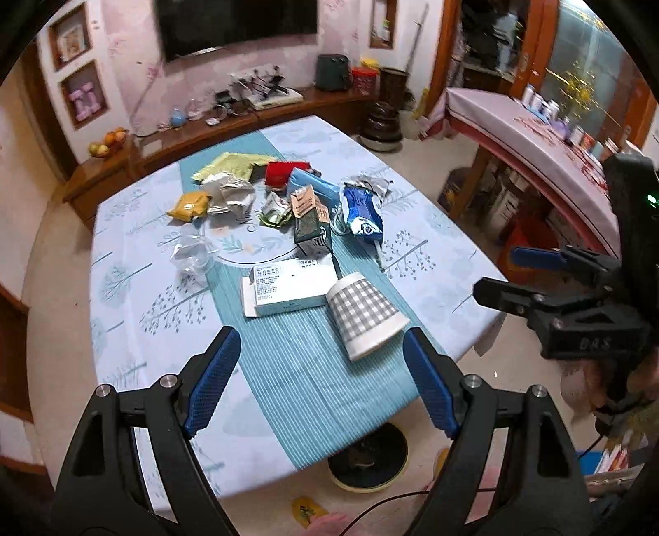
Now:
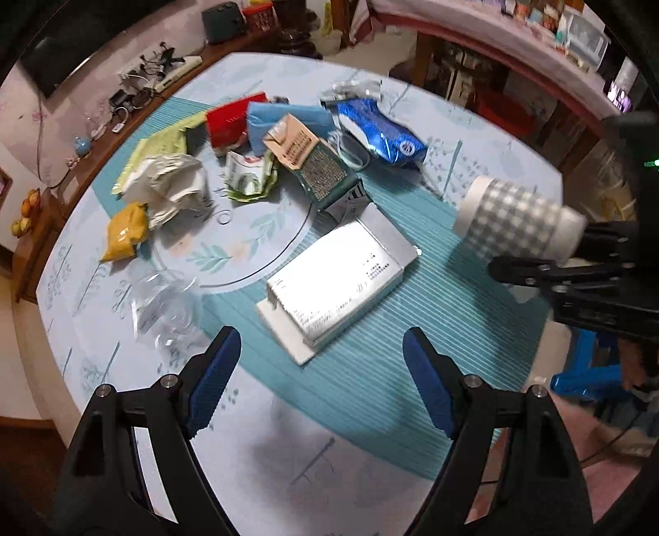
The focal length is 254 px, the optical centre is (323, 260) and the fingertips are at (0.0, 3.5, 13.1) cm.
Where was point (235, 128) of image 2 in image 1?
[282, 179]
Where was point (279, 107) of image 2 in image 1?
[309, 178]
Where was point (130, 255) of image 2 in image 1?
[187, 220]
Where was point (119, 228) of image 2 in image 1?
[187, 201]
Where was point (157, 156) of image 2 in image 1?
[231, 174]
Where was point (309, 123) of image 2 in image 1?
[322, 194]
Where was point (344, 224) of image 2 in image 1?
[309, 259]
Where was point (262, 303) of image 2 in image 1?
[246, 278]
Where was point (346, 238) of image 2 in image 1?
[303, 265]
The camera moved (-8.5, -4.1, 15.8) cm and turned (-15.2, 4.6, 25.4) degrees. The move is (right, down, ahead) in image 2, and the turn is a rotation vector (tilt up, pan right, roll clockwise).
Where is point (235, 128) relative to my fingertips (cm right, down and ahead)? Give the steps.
In image 1: (282, 179)
Lens distortion: too large to triangulate
Estimated depth ≈ 24.1 cm
Right of the camera ≈ -9.7 cm
Down from the camera ≈ -14.5 cm
Offset = (right, down, depth) - fingertips = (-9.7, -14.5, 24.1) - (0.0, 3.5, 13.1) = (-9.7, -18.0, 11.0) cm
Is that point where the fingertips would close? no
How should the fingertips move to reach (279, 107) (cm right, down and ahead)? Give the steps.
In image 1: (309, 178)
Lens distortion: too large to triangulate
Estimated depth ≈ 21.7 cm
Right of the camera ≈ -4.4 cm
Down from the camera ≈ -15.2 cm
Offset = (right, down, depth) - fingertips = (-4.4, -15.2, 21.7) - (0.0, 3.5, 13.1) = (-4.4, -18.7, 8.6) cm
Is that point where the fingertips would close? no
